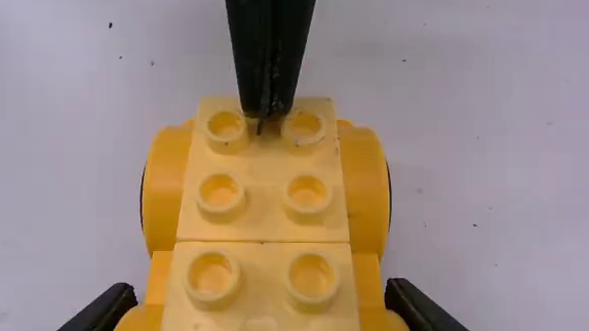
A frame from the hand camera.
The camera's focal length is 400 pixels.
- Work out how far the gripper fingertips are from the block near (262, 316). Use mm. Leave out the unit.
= 30
